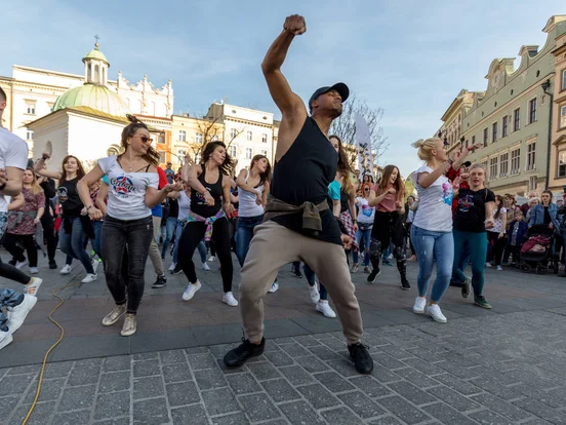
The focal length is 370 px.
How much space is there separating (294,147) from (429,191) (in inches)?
100

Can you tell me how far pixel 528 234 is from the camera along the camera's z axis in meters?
10.1

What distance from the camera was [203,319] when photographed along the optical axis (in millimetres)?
3991

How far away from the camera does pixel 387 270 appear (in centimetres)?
863

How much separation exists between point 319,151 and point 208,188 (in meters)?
2.45

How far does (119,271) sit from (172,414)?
71.5 inches

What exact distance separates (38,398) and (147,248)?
1649 mm

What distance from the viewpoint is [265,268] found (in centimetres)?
269

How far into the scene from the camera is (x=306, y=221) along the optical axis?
264cm

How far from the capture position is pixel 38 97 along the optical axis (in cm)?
5406

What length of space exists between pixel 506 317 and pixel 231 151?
58711 mm

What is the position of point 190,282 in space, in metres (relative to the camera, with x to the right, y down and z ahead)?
(-1.25, 0.95, 4.93)

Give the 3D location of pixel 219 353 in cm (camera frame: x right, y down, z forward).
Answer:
(-52, 116, 303)

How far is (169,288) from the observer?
5598mm

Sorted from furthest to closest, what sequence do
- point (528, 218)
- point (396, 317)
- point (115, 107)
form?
1. point (115, 107)
2. point (528, 218)
3. point (396, 317)

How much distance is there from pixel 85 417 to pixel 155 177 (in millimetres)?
2322

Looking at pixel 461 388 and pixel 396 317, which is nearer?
pixel 461 388

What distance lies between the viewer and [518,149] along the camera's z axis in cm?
3278

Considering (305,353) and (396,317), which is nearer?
(305,353)

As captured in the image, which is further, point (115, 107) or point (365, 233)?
point (115, 107)

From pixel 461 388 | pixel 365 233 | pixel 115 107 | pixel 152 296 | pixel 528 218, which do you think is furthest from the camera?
pixel 115 107

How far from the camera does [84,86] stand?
40944 millimetres

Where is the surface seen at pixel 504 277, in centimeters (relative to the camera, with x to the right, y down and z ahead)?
(493, 145, 832)
